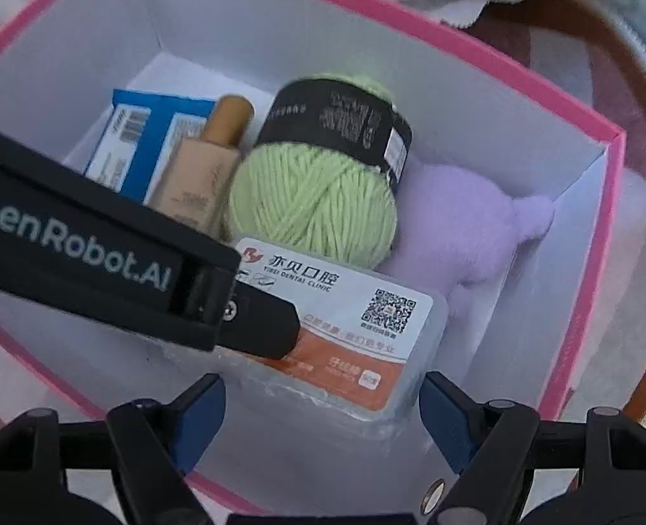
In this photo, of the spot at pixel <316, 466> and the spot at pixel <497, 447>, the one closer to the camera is the spot at pixel <497, 447>.
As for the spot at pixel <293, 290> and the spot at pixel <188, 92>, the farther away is the spot at pixel <188, 92>.
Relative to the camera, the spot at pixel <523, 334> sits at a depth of 20 centimeters.
